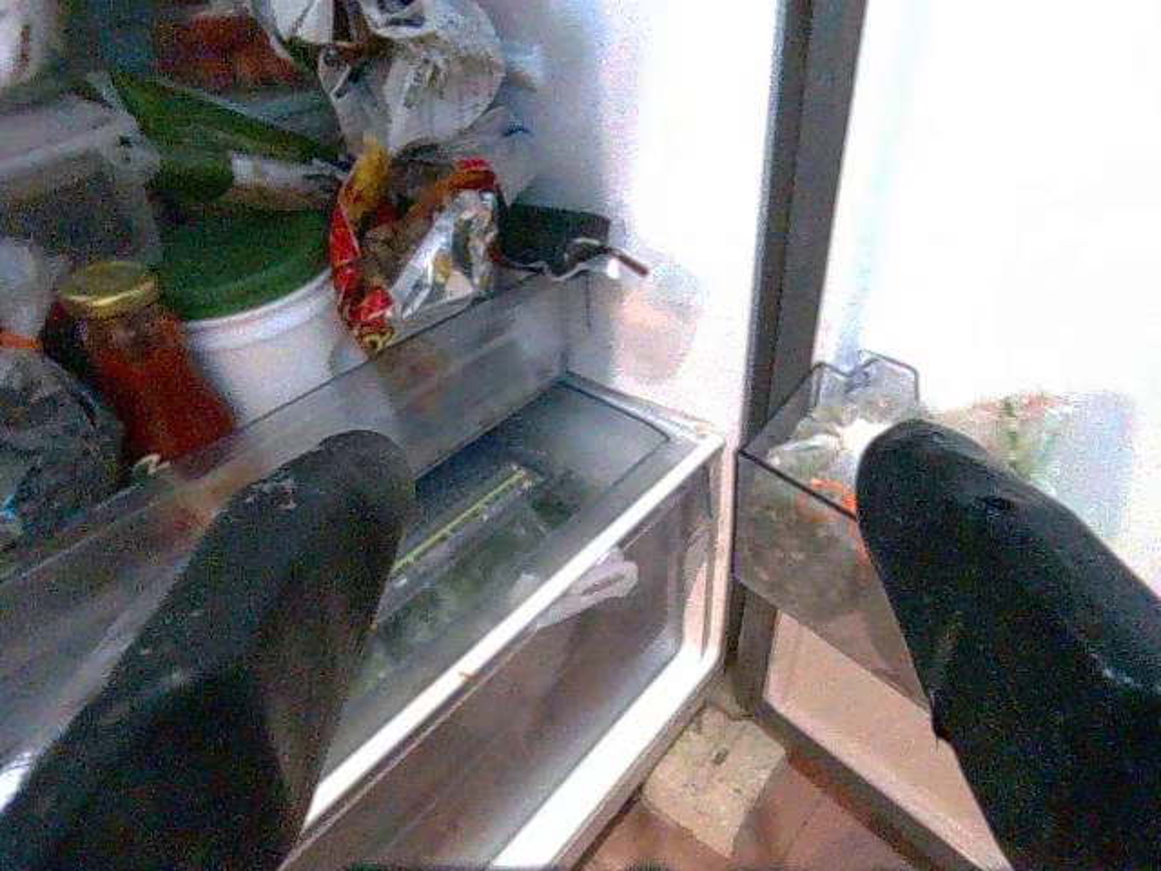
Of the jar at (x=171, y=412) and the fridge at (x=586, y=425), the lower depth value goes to the jar.
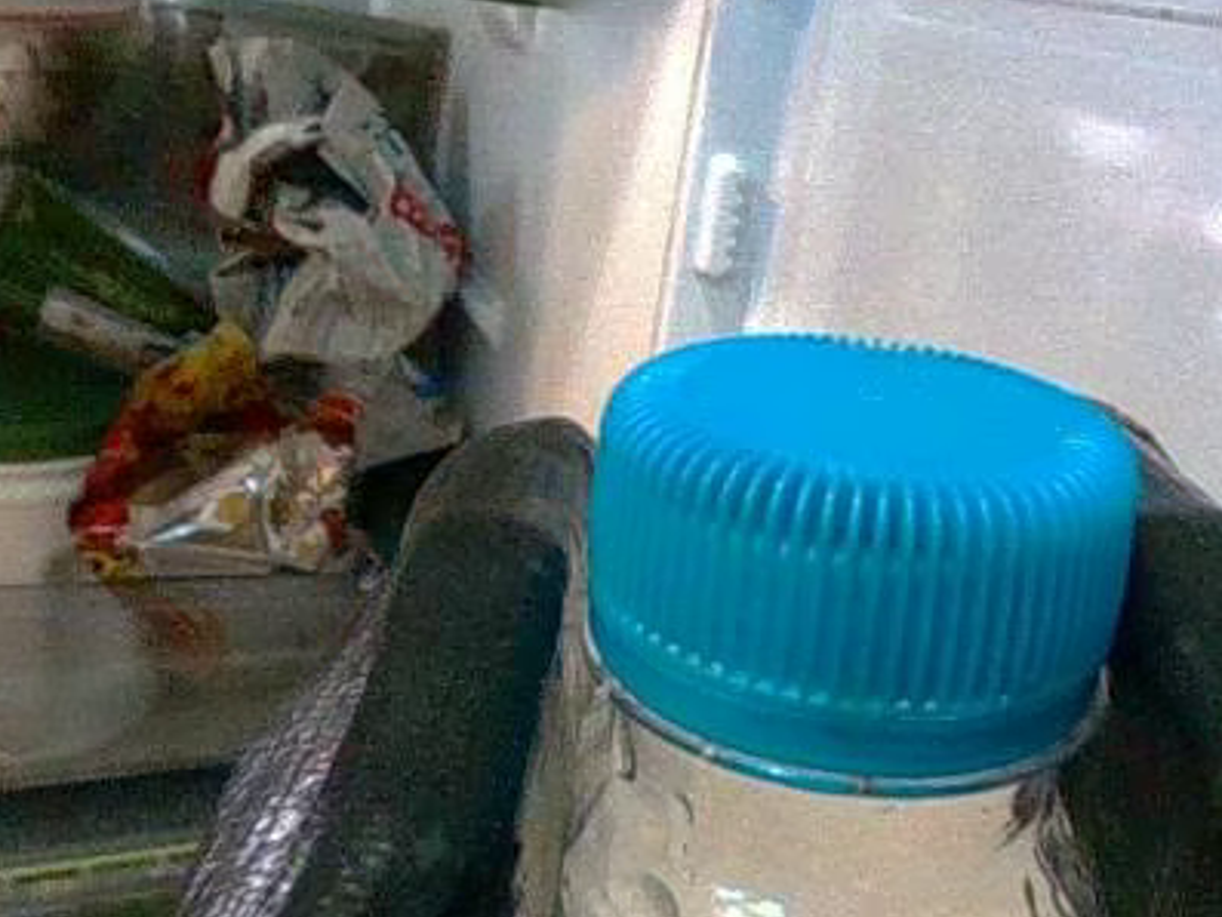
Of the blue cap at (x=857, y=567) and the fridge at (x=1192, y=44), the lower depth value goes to the blue cap.
